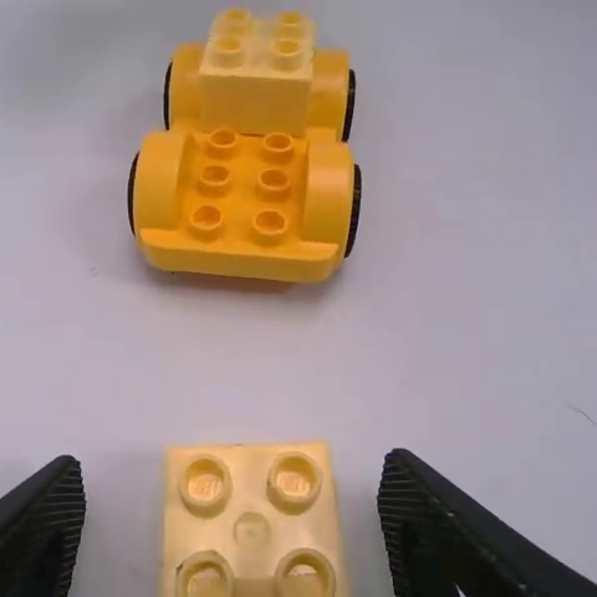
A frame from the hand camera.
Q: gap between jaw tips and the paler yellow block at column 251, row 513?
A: ~0.011m.
